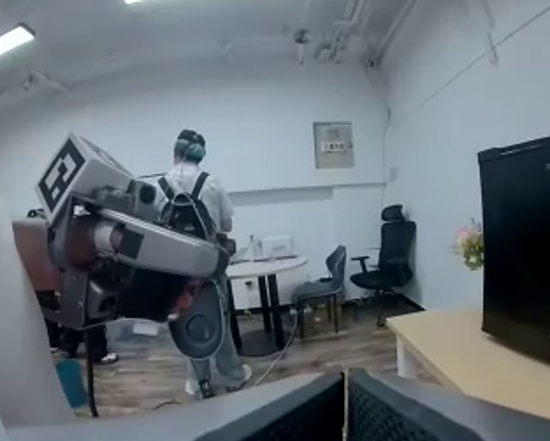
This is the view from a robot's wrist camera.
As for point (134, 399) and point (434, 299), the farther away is point (434, 299).
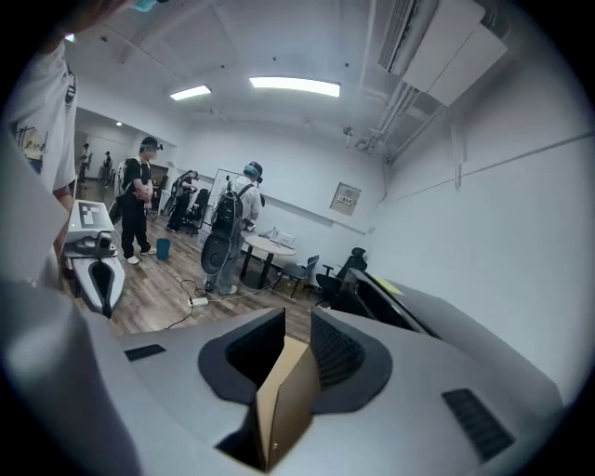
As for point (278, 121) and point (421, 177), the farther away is point (278, 121).
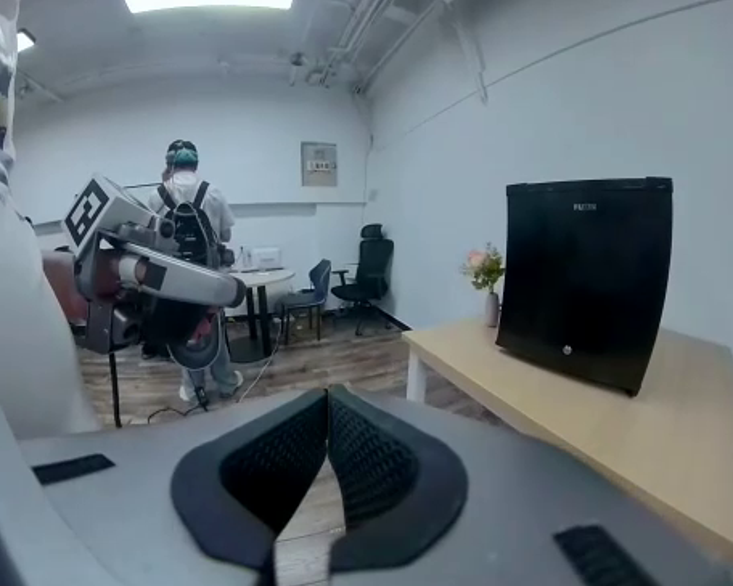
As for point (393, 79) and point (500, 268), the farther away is point (393, 79).
